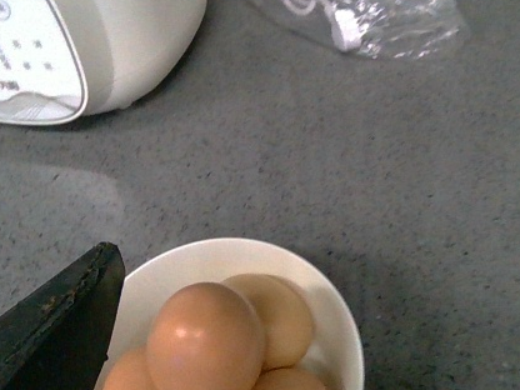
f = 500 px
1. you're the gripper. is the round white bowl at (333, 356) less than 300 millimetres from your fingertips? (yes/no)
Yes
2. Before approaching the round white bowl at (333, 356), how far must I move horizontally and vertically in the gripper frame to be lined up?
Right by 15 millimetres, then down by 111 millimetres
